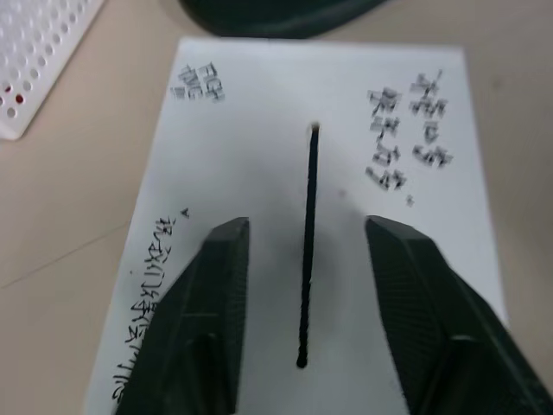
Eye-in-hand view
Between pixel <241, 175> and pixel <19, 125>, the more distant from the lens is pixel <19, 125>.
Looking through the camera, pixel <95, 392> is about 0.099 meters away.
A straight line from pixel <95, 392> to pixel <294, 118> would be 0.110 meters long.
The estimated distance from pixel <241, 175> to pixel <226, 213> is 0.015 meters.
